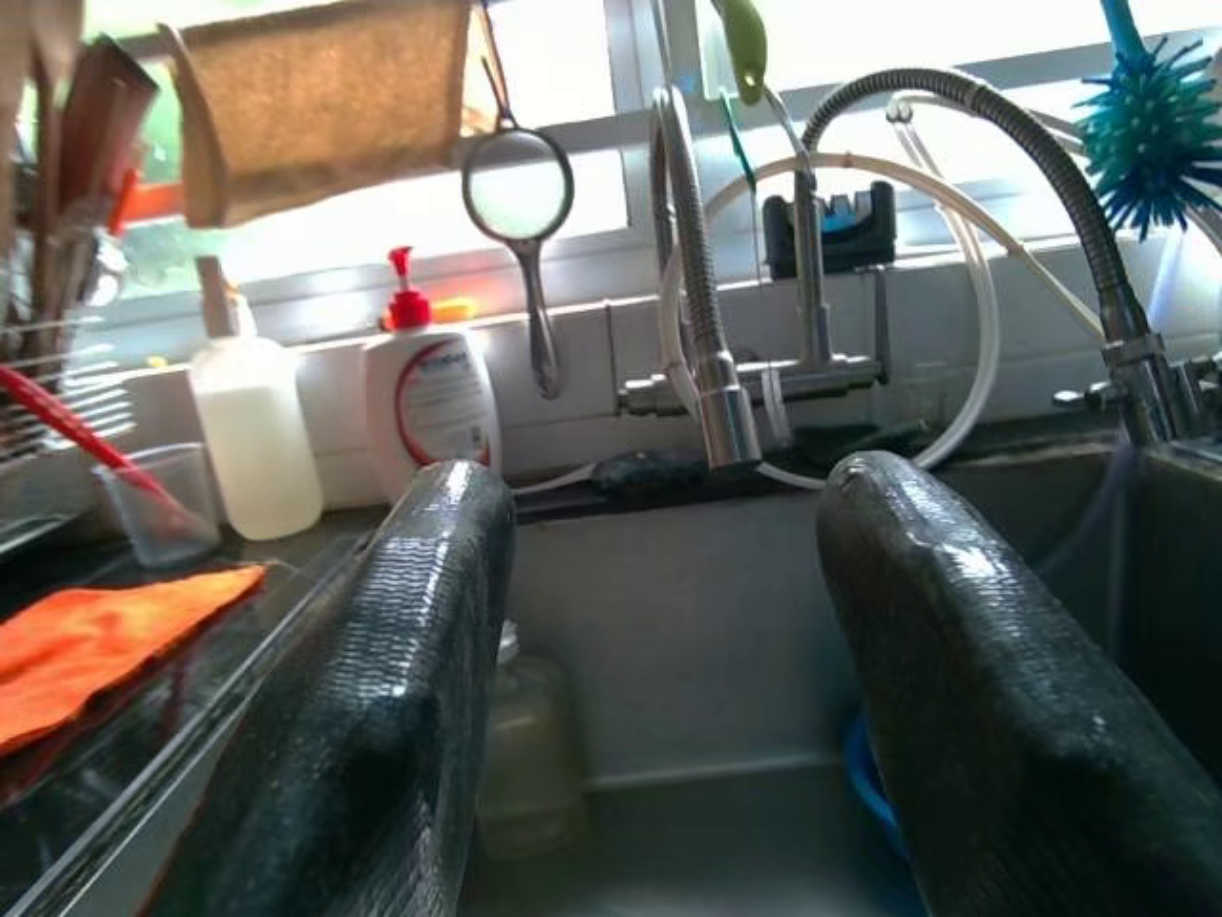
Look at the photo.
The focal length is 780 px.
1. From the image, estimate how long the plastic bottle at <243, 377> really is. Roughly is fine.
around 7 in
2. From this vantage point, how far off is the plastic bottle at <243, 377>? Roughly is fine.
around 20 in
